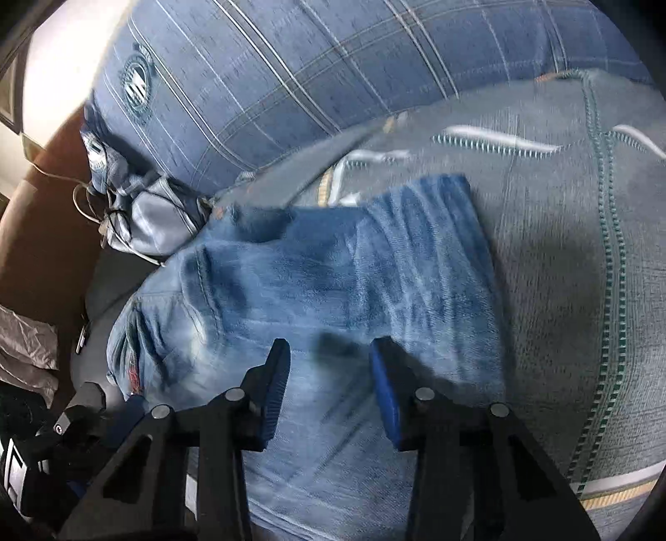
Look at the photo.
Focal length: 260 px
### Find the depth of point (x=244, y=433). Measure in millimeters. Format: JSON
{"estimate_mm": 63}

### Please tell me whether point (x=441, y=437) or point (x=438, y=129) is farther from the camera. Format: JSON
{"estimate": "point (x=438, y=129)"}

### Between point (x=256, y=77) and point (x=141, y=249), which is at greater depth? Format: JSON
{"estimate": "point (x=141, y=249)"}

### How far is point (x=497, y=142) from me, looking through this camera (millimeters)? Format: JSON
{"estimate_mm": 122}

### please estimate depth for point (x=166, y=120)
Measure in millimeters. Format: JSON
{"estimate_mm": 292}

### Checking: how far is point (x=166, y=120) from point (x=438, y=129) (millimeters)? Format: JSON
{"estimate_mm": 394}

